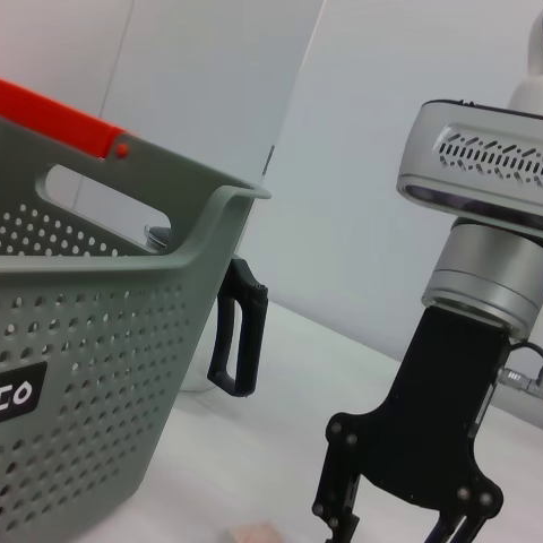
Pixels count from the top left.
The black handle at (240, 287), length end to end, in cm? ~10.5 cm
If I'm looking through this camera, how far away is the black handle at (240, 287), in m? ~0.535 m
